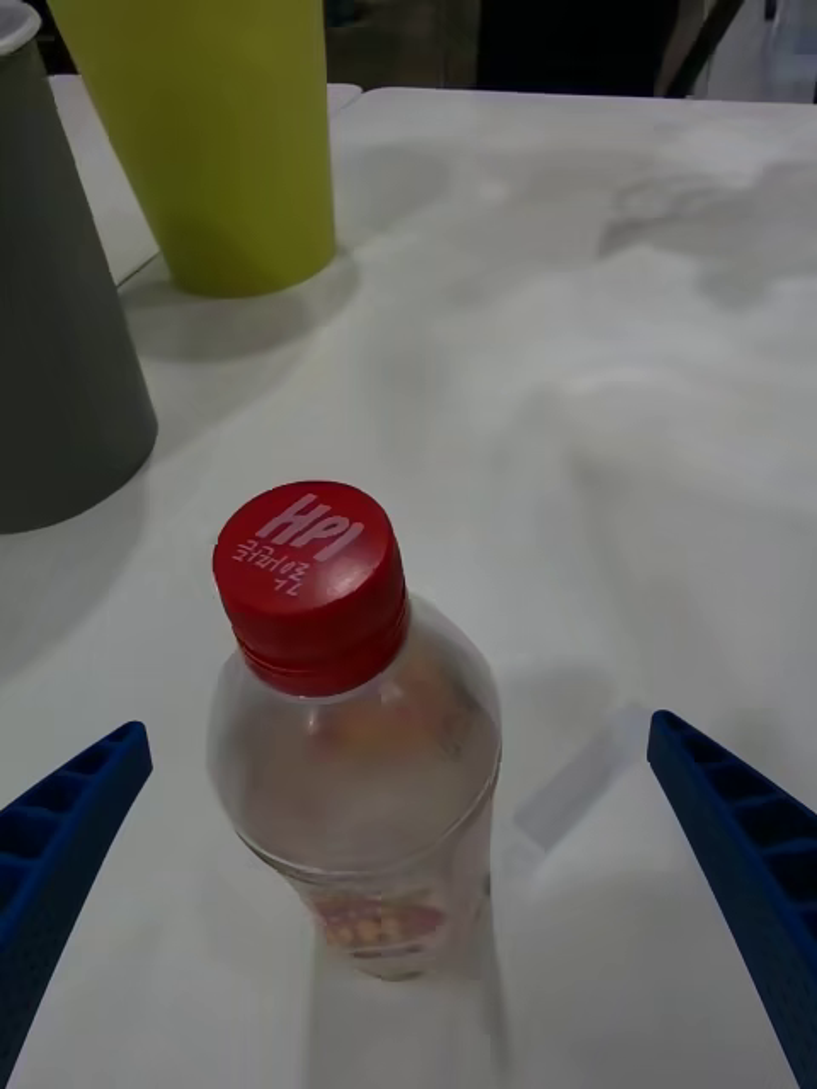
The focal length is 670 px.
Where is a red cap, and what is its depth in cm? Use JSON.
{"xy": [314, 587], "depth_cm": 10.1}
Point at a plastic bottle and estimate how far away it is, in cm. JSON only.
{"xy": [344, 732], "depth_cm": 12.3}
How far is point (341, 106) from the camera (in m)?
0.889
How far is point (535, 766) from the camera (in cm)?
29.6
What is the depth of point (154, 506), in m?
0.418
